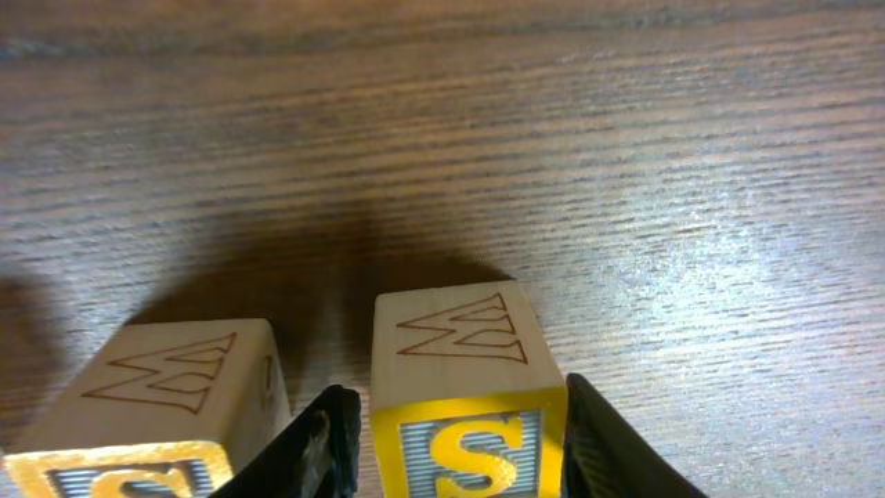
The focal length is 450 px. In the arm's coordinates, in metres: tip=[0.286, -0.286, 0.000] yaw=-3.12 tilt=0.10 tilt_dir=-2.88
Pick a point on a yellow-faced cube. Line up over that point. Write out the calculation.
Yellow-faced cube: at (468, 385)
Spot straight below the gripper: (435, 379)
Error right in the picture ≈ 0.002 m
Error up in the picture ≈ 0.023 m
Picture right, in the arm's axes = (cos(yaw), sin(yaw)) = (cos(-3.12), sin(-3.12)) = (-1.000, -0.022)
Picture up, in the arm's axes = (-sin(yaw), cos(yaw)) = (0.022, -1.000)
Move = error right × picture right + error up × picture up = 0.002 × (-1.000, -0.022) + 0.023 × (0.022, -1.000) = (-0.001, -0.023) m
New position = tip + move = (0.286, -0.286) + (-0.001, -0.023) = (0.285, -0.309) m
Length of the move = √((-0.001)² + (-0.023)²) = 0.023 m
Already lined up (within 0.02 m)? 0.023 ≥ 0.02, so no
